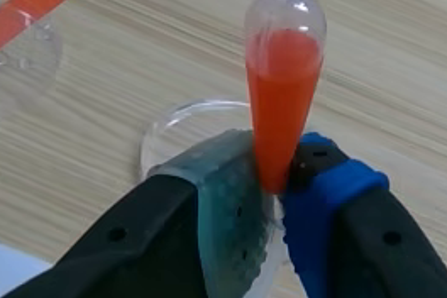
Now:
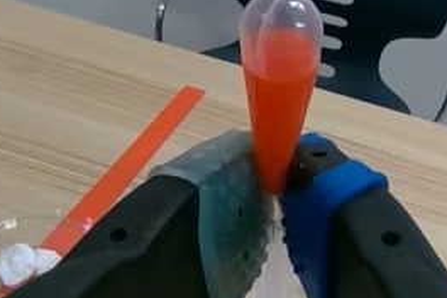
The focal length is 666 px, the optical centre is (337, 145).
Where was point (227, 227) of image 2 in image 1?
on the gripper
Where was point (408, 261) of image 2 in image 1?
on the gripper
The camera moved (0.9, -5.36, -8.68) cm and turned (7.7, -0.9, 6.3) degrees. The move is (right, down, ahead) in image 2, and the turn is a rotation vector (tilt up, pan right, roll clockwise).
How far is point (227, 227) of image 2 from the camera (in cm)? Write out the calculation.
In image 1: it moves with the camera, so can't triangulate
Depth ~ 10.8 cm
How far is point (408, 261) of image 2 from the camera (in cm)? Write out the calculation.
In image 1: it moves with the camera, so can't triangulate
Depth ~ 8.2 cm
